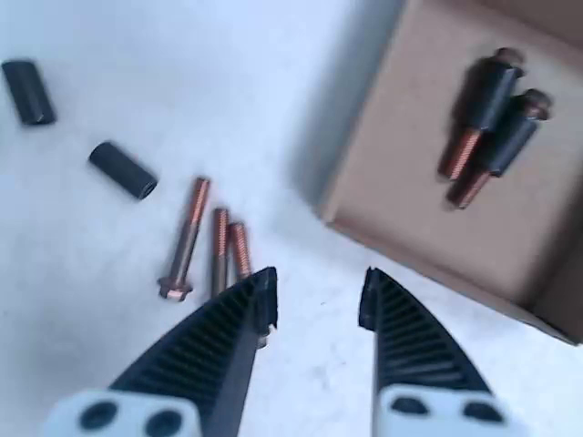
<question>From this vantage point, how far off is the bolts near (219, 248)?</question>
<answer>255 mm from the camera.</answer>
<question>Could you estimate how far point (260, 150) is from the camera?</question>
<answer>It's roughly 256 mm from the lens.</answer>
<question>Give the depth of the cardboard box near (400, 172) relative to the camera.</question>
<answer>Somewhere near 259 mm.</answer>
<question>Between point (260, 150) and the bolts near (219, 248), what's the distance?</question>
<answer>It's about 66 mm.</answer>
